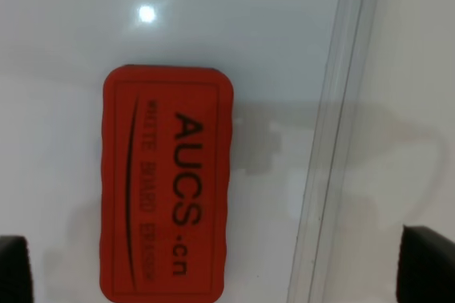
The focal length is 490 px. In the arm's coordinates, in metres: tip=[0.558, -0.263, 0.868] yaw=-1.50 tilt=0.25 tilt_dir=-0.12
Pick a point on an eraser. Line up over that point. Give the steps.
Eraser: pixel (165, 182)
Where the gripper would land: (187, 163)
Error right in the picture ~ -0.011 m
Error up in the picture ~ -0.008 m
Picture right, in the arm's axes = (cos(yaw), sin(yaw)) = (cos(-1.50), sin(-1.50)) = (0.071, -0.997)
Picture up, in the arm's axes = (-sin(yaw), cos(yaw)) = (0.997, 0.071)
Move = error right * picture right + error up * picture up = -0.011 * (0.071, -0.997) + (-0.008) * (0.997, 0.071) = (-0.009, 0.010) m
Target = tip + move = (0.558, -0.263) + (-0.009, 0.010) = (0.549, -0.253) m
Length of the move = sqrt((-0.009)**2 + 0.010**2) = 0.013 m
Lined up to begin with (within 0.02 m)? 0.013 < 0.02, so yes
